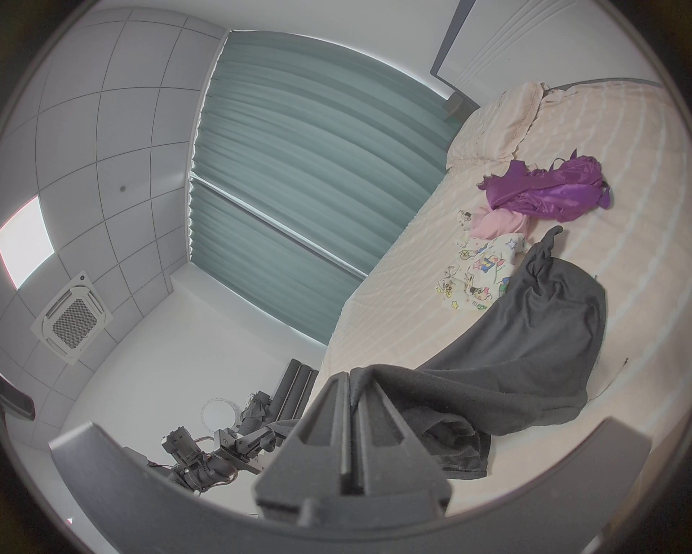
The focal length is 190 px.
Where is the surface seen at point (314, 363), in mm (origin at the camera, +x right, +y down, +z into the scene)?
(-489, 1349, 2744)

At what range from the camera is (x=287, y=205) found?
5.893 ft

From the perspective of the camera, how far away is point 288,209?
181.7cm

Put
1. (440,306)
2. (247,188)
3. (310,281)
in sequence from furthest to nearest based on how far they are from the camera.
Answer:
(310,281) → (247,188) → (440,306)

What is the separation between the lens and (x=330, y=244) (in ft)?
6.383

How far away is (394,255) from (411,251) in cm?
27.0

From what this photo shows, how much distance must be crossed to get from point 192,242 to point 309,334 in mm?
2439

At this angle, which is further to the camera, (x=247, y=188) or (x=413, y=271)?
(x=247, y=188)

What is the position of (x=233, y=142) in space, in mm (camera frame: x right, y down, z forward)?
(-1165, -1398, 1497)

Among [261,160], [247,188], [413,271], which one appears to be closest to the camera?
[413,271]

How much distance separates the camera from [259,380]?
2.340 m

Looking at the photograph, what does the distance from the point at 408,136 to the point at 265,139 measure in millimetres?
1301

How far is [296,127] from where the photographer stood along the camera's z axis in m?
1.346

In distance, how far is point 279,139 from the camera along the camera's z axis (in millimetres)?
1432

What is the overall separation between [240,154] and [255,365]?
8.935 ft

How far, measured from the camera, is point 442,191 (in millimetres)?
960

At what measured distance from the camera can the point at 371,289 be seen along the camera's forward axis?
1316 millimetres

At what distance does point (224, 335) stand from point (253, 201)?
6.523 ft

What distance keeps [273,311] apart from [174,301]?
1723 mm

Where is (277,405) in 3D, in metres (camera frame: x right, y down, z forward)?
(-0.874, 1.644, 2.031)

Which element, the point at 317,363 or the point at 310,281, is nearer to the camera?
the point at 310,281

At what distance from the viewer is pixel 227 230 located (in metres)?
2.148

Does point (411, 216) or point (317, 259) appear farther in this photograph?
point (317, 259)
